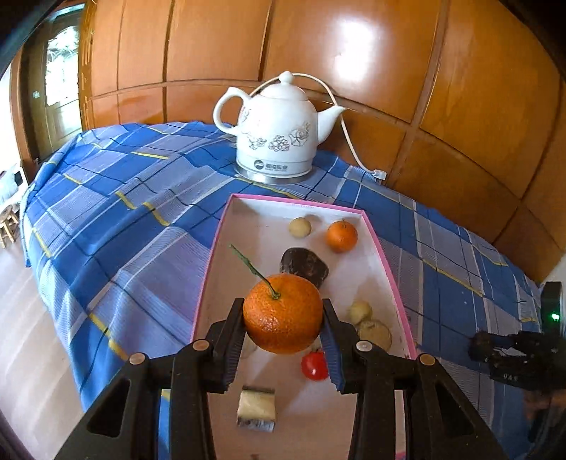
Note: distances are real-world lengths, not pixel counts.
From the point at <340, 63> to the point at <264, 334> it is 0.521 m.
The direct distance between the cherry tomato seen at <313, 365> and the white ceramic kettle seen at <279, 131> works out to 0.314 m.
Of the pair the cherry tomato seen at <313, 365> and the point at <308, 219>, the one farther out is the point at <308, 219>.
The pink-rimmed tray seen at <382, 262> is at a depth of 0.230 m.
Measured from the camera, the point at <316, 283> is 0.203 m away.
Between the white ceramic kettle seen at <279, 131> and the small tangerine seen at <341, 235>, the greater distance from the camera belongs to the white ceramic kettle.
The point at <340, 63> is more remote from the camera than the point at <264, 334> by 0.245 m.
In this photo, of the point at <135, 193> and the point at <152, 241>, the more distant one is the point at <135, 193>.
